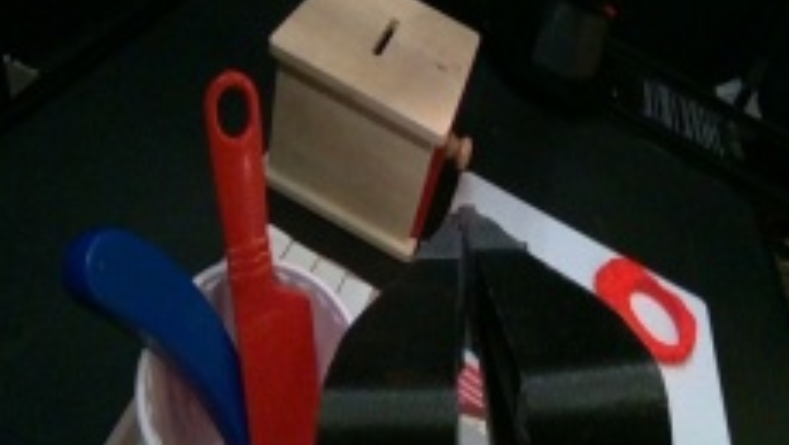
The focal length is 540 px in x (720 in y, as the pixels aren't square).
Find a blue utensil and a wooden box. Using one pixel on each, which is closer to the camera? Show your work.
Blue utensil: at (115, 274), depth ≈ 20.1 cm
Wooden box: at (370, 81), depth ≈ 42.6 cm
Depths: 20.1 < 42.6
Closer: blue utensil
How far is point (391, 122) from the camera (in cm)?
42.2
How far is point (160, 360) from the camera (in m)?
0.239
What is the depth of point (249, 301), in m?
0.257
